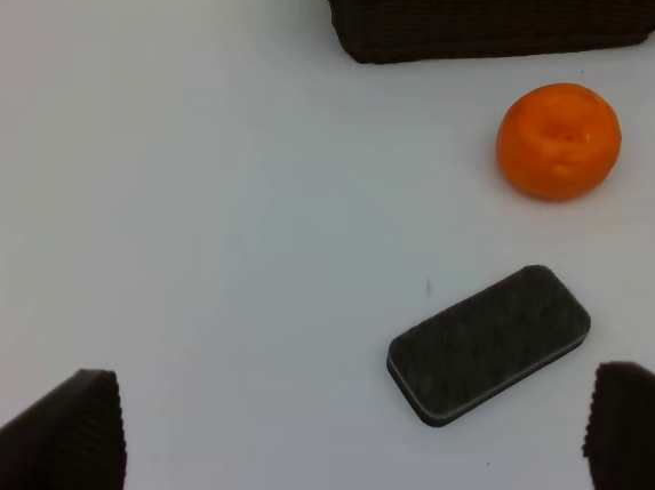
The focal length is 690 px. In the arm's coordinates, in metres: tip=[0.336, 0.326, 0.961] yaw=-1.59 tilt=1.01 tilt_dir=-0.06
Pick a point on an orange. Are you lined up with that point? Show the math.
Orange: pixel (560, 138)
Where the gripper would land if it went straight down: below the picture
Gap right in the picture ≈ 0.146 m
Gap up in the picture ≈ 0.233 m
Picture right, in the arm's axes = (cos(yaw), sin(yaw)) = (cos(-1.59), sin(-1.59)) = (-0.019, -1.000)
Picture up, in the arm's axes = (-sin(yaw), cos(yaw)) = (1.000, -0.019)
Move = gap right × picture right + gap up × picture up = 0.146 × (-0.019, -1.000) + 0.233 × (1.000, -0.019) = (0.230, -0.150) m
Target = tip + move = (0.336, 0.326) + (0.230, -0.150) = (0.566, 0.176) m
Distance to move = √(0.230² + (-0.150)²) = 0.275 m
Lined up (within 0.02 m)? 0.275 ≥ 0.02, so no
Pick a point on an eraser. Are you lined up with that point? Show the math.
Eraser: pixel (490, 342)
Where the gripper would land if it went straight down: below the picture
Gap right in the picture ≈ 0.096 m
Gap up in the picture ≈ 0.114 m
Picture right, in the arm's axes = (cos(yaw), sin(yaw)) = (cos(-1.59), sin(-1.59)) = (-0.019, -1.000)
Picture up, in the arm's axes = (-sin(yaw), cos(yaw)) = (1.000, -0.019)
Move = gap right × picture right + gap up × picture up = 0.096 × (-0.019, -1.000) + 0.114 × (1.000, -0.019) = (0.112, -0.098) m
Target = tip + move = (0.336, 0.326) + (0.112, -0.098) = (0.448, 0.228) m
Distance to move = √(0.112² + (-0.098)²) = 0.149 m
Lined up (within 0.02 m)? 0.149 ≥ 0.02, so no
